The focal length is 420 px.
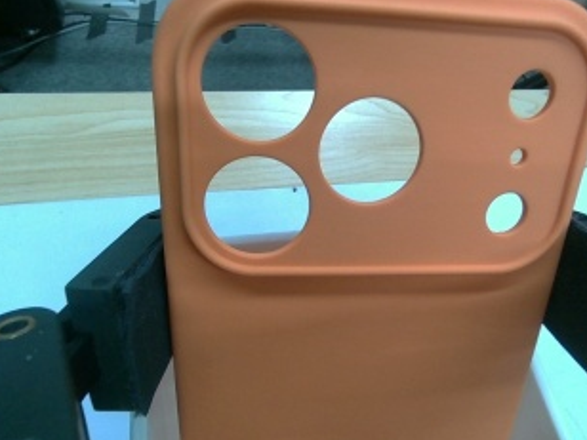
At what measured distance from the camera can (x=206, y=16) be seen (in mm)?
62

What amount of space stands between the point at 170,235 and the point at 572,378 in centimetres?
22.0

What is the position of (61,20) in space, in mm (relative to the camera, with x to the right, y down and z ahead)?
(-666, -578, 1225)

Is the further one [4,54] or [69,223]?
[4,54]

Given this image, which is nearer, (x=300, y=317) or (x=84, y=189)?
(x=300, y=317)

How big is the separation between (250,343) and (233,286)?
13 millimetres

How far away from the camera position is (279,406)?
0.09 metres

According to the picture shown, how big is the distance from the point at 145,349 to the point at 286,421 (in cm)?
3.5

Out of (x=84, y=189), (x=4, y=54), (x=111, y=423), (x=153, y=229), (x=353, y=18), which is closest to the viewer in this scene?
(x=353, y=18)

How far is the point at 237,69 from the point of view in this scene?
130.1cm

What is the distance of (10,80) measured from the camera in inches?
45.23

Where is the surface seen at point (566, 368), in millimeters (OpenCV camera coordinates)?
(140, 76, 203)

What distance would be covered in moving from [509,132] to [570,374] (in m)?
0.19

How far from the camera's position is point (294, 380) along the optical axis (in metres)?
0.09

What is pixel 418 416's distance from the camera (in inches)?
3.55

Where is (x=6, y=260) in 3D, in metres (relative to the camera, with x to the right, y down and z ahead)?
(-0.134, 0.019, 0.201)

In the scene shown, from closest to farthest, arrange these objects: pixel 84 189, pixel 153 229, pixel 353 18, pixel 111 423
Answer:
pixel 353 18
pixel 153 229
pixel 111 423
pixel 84 189

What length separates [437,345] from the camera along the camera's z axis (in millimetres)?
85

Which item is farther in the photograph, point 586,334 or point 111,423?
point 111,423

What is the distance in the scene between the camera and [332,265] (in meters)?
0.08

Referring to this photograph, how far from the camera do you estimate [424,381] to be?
87mm

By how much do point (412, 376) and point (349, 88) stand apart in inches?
2.38

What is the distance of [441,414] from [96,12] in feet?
5.16
